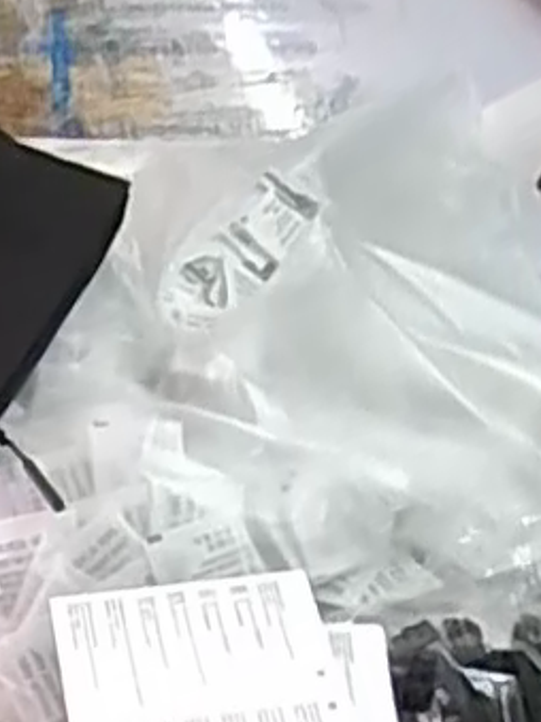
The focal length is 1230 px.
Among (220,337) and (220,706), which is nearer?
(220,706)

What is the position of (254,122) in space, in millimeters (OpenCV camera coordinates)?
(-13, -173, 928)

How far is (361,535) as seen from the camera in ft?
1.757

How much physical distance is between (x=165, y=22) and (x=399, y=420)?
55.1 cm

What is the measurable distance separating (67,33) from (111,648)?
2.325 ft

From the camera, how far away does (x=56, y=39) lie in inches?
38.85

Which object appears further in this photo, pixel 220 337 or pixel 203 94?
pixel 203 94

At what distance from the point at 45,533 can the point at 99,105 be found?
0.500 metres

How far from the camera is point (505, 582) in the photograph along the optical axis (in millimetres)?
545

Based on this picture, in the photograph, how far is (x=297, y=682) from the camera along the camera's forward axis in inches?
15.64

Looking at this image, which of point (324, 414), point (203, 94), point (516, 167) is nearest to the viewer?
point (324, 414)

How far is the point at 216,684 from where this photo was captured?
394 millimetres

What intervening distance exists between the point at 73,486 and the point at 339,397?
162 mm

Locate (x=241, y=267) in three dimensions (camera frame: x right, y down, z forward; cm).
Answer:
(-1.7, -5.1, 69.3)

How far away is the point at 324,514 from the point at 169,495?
71mm

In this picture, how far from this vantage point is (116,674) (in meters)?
0.391

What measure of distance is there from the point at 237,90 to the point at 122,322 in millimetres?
420

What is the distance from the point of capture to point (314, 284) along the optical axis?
57.3cm

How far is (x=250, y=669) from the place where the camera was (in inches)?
15.80

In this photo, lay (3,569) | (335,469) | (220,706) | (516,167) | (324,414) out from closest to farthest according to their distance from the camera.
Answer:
(220,706), (3,569), (335,469), (324,414), (516,167)

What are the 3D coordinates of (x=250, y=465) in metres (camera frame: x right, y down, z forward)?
(-0.009, 0.044, 0.518)

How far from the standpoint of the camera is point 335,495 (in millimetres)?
524

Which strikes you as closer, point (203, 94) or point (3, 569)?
point (3, 569)
